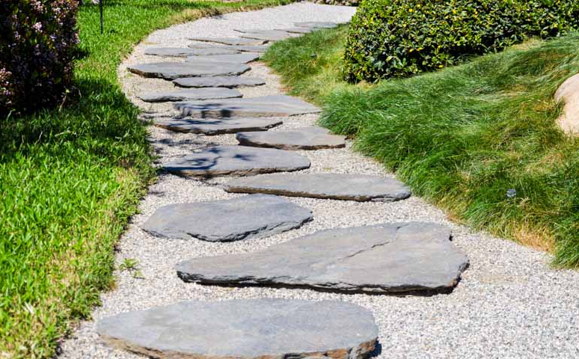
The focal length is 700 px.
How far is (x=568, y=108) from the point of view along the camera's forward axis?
15.1ft

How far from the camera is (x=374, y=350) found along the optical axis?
259 centimetres

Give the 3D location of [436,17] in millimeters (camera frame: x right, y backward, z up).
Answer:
(1360, -6473, 1499)

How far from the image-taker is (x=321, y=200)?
4185 millimetres

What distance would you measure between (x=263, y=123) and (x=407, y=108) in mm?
1205

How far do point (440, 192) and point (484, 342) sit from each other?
1571 mm

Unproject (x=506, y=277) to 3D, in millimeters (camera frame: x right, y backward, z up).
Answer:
(1013, -3265, -460)

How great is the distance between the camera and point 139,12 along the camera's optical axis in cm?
1155

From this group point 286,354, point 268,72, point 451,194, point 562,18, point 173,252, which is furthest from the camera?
point 268,72

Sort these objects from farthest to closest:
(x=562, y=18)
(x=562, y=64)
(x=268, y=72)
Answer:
(x=268, y=72) > (x=562, y=18) > (x=562, y=64)

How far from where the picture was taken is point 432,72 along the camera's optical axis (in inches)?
252

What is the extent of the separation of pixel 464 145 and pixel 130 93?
3.52 meters

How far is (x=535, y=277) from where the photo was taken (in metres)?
3.27

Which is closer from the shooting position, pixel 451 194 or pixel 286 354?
pixel 286 354

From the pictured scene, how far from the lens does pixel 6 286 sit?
2665 mm

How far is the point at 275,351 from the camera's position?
2.38 metres

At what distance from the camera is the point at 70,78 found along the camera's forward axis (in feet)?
19.0

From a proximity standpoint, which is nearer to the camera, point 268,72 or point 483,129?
point 483,129

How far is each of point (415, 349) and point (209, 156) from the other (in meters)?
2.58

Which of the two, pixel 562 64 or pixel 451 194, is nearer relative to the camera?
pixel 451 194

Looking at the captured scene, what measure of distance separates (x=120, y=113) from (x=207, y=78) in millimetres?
2048

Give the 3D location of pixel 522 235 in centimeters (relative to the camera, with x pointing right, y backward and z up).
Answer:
(122, -365, -30)

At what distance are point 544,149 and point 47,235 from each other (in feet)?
9.69
